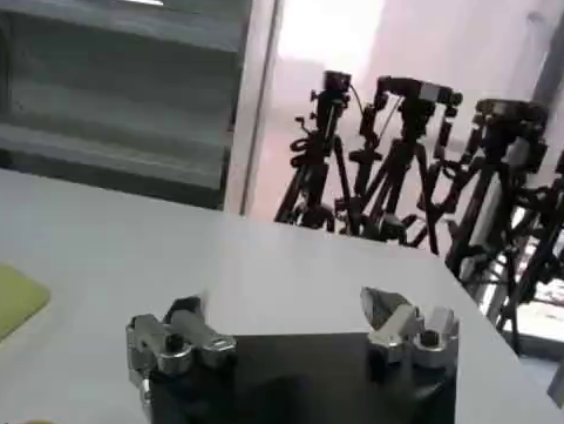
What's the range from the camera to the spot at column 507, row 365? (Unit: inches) 14.9 inches
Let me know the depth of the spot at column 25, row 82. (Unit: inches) 54.9 inches
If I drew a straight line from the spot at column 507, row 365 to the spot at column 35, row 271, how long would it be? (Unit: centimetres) 47.7 centimetres
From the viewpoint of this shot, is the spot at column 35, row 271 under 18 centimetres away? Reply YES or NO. NO
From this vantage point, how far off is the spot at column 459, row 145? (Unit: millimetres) 1500 millimetres
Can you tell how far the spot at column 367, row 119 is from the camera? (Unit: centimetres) 114.4 centimetres
